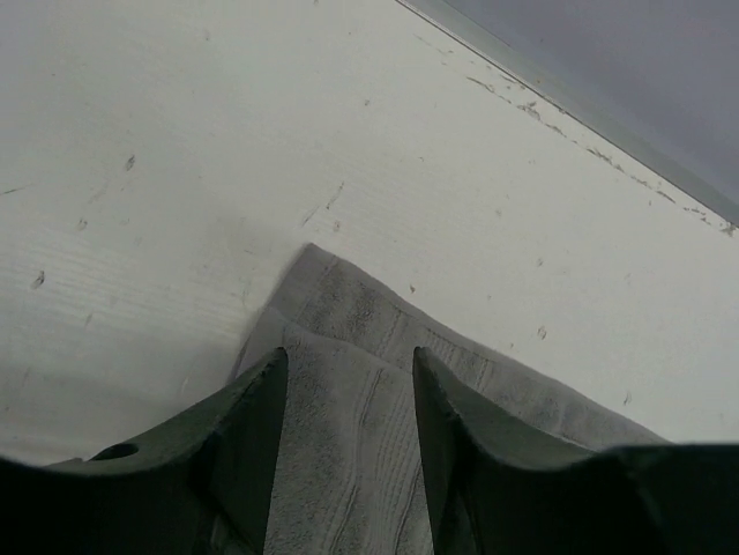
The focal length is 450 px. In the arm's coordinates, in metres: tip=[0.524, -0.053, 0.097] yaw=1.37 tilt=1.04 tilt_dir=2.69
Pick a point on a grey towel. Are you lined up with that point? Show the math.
Grey towel: at (348, 496)
Going straight down, the gripper lands at: (293, 353)
Offset right in the image ~ 0.030 m
Offset up in the image ~ -0.071 m
Image right, in the arm's axes = (cos(yaw), sin(yaw)) = (cos(1.37), sin(1.37)) = (0.199, 0.980)
Image up, in the arm's axes = (-sin(yaw), cos(yaw)) = (-0.980, 0.199)
Move = offset right * image right + offset up * image up = 0.030 * (0.199, 0.980) + (-0.071) * (-0.980, 0.199) = (0.076, 0.015) m
Target = tip + move = (0.524, -0.053) + (0.076, 0.015) = (0.600, -0.038) m
Distance to move = sqrt(0.076**2 + 0.015**2) = 0.077 m
Lined up (within 0.02 m)? 0.077 >= 0.02, so no
